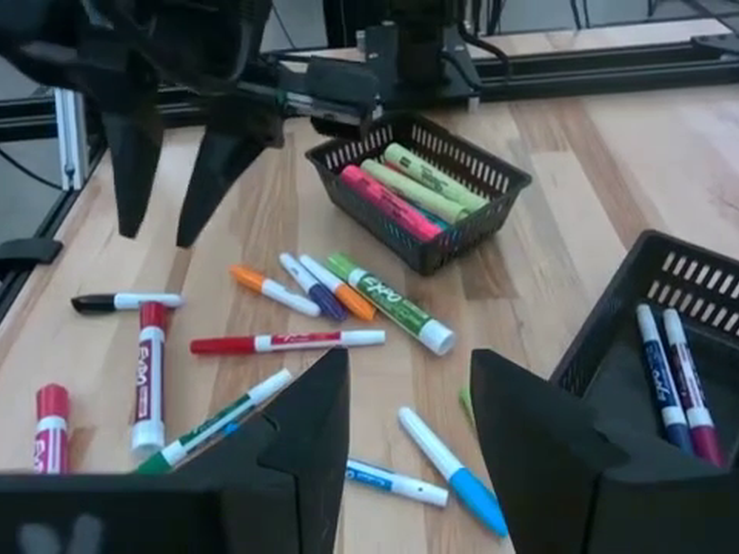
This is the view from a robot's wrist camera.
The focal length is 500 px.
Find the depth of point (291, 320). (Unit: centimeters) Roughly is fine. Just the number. 37
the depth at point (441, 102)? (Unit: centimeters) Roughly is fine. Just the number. 54
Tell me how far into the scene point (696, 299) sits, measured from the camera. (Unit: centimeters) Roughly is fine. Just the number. 33
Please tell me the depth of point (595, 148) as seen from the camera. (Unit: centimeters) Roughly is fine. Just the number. 49
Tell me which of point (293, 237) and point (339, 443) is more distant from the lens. point (293, 237)
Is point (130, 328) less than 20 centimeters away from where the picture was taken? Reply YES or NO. NO
